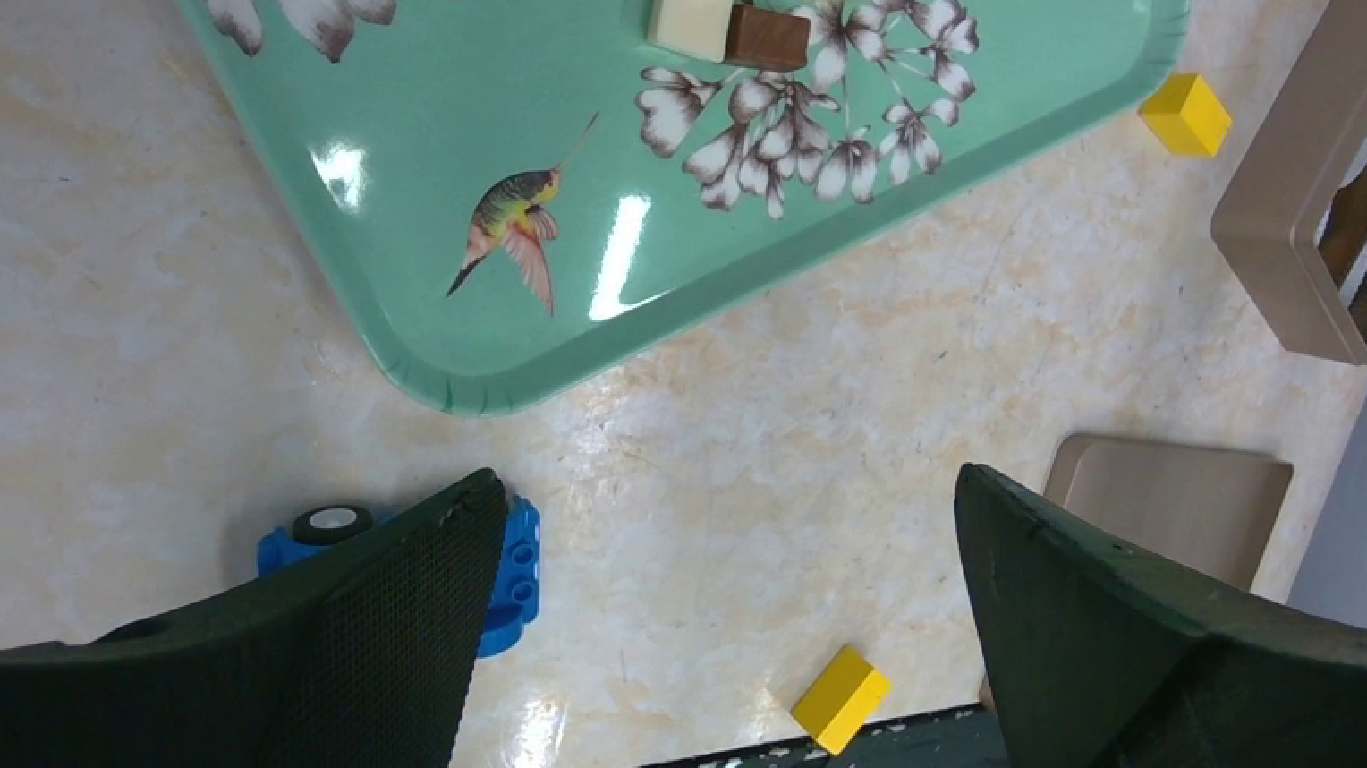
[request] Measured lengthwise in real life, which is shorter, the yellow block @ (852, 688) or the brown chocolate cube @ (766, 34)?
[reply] brown chocolate cube
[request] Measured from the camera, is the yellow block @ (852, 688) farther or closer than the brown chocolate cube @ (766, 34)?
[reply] farther
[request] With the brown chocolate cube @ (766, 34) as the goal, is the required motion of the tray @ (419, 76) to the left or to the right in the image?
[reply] right
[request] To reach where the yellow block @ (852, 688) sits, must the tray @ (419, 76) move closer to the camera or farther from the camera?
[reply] farther
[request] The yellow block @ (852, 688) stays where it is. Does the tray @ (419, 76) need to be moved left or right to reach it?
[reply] right
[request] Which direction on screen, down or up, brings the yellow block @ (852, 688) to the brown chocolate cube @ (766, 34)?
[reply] up
